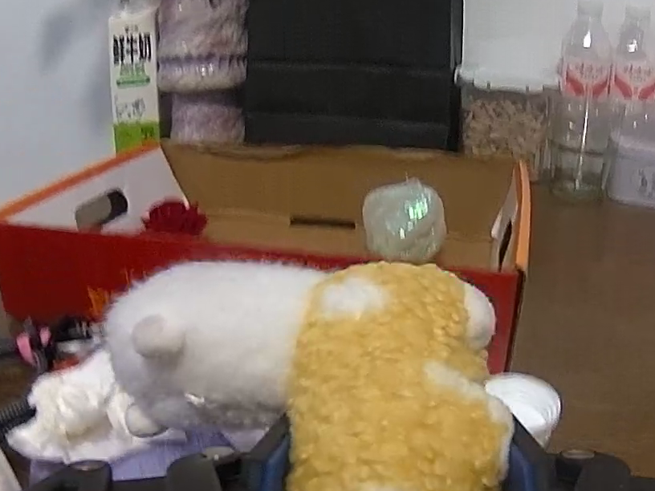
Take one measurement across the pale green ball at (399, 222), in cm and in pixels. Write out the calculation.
Physical span ≈ 5.9 cm
Opposite edges: (363, 227), (445, 217)
Apparent span = √((445 - 363)² + (227 - 217)²) = 83 px
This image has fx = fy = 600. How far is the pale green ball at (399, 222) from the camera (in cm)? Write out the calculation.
Depth = focal length · physical span / apparent span = 600 · 5.9 / 83 = 42.7 cm
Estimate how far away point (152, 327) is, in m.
0.140
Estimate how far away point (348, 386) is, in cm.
12.2
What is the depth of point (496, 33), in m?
0.716
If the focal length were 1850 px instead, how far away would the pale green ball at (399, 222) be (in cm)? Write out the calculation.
Depth = focal length · physical span / apparent span = 1850 · 5.9 / 83 = 131.5 cm
